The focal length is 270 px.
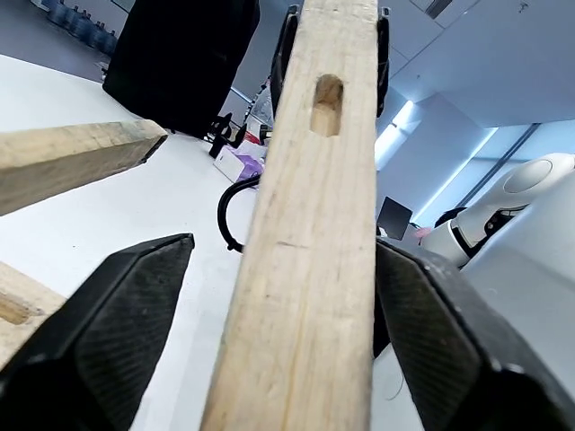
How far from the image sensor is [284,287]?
0.072 m

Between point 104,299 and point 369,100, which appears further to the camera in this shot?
point 369,100

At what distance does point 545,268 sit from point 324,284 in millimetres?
143

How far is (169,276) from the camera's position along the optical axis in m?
0.083

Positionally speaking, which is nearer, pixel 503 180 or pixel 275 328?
pixel 275 328

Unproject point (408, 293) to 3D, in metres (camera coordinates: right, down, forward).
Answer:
(0.031, 0.016, 0.070)

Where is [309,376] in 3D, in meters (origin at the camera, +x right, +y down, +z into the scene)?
(0.005, 0.034, 0.063)

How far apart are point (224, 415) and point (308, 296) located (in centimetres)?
3.2

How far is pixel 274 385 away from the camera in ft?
0.203

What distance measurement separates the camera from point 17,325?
0.470 ft

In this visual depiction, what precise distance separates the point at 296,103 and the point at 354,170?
35mm

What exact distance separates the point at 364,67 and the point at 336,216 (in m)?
0.071

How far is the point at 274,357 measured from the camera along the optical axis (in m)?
0.064

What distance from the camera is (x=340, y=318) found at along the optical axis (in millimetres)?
69

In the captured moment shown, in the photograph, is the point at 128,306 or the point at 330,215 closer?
the point at 128,306

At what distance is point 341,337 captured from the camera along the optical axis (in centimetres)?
6.7

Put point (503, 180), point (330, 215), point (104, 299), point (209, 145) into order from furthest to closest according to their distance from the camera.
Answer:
point (209, 145), point (503, 180), point (330, 215), point (104, 299)

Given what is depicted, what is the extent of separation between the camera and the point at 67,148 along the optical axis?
80mm

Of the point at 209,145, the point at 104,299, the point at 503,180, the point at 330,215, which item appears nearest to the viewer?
the point at 104,299

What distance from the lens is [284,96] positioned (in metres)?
0.104

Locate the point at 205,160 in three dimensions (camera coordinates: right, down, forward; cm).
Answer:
(-22.3, -18.9, 73.7)
